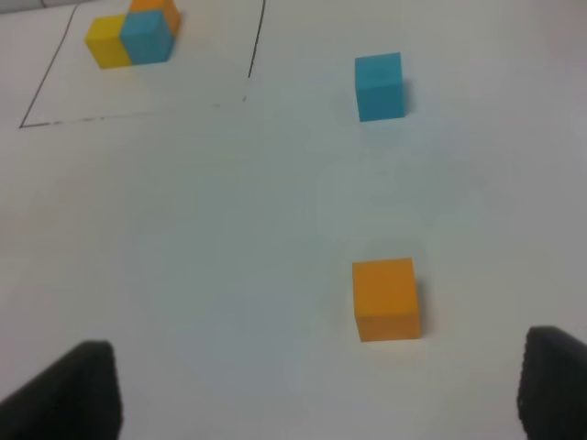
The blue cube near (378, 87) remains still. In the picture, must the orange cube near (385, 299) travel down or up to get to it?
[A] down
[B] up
B
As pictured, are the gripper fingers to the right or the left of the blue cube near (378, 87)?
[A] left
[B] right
A
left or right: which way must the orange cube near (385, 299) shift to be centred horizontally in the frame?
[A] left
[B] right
A
